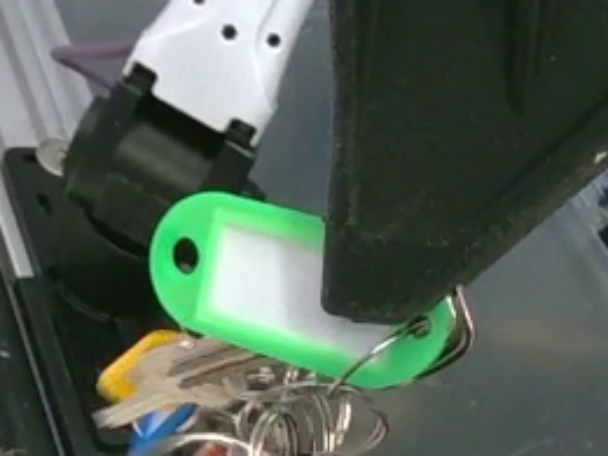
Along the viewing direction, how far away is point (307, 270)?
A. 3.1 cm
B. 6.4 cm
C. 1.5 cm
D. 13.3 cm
D
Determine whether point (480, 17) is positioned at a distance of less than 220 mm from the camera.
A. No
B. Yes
B
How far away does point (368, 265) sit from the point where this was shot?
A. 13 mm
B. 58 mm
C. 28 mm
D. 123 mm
D
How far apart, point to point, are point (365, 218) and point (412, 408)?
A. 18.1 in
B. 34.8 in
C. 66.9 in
A
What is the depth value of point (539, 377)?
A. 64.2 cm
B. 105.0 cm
A
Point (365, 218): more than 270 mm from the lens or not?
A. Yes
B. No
B
